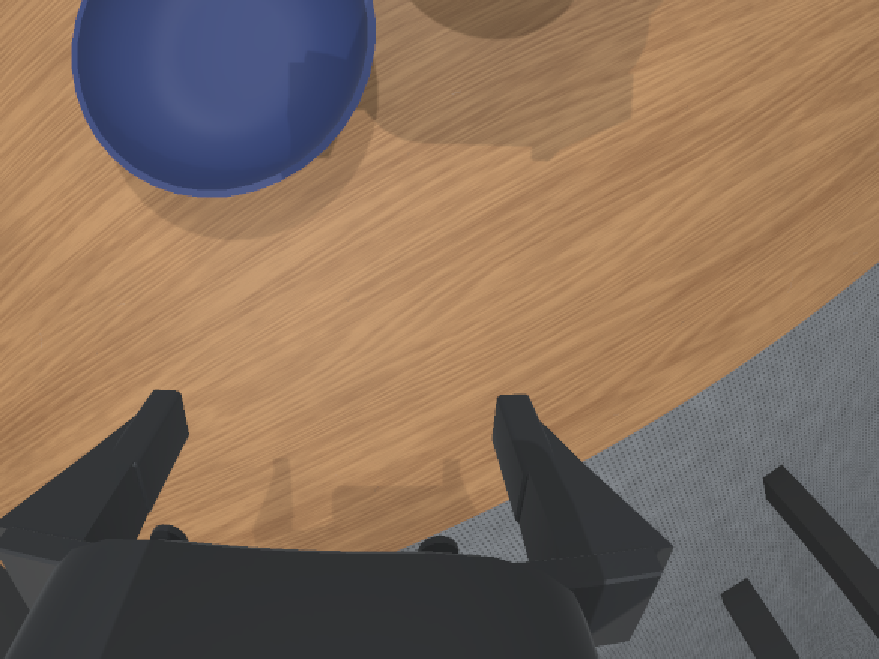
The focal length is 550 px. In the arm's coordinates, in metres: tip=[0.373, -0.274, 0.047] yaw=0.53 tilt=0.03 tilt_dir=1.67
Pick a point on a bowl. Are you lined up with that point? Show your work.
Bowl: at (223, 57)
Spot straight below the gripper: (356, 256)
Error right in the picture ≈ -0.059 m
Error up in the picture ≈ 0.094 m
Picture right, in the arm's axes = (cos(yaw), sin(yaw)) = (cos(0.53), sin(0.53)) = (0.863, 0.506)
Picture up, in the arm's axes = (-sin(yaw), cos(yaw)) = (-0.506, 0.863)
Move = error right · picture right + error up · picture up = -0.059 · (0.863, 0.506) + 0.094 · (-0.506, 0.863) = (-0.098, 0.051) m
Goal = tip + move = (0.373, -0.274) + (-0.098, 0.051) = (0.275, -0.223) m
Distance to move = √((-0.098)² + 0.051²) = 0.110 m
Lined up (within 0.02 m)? 0.110 ≥ 0.02, so no
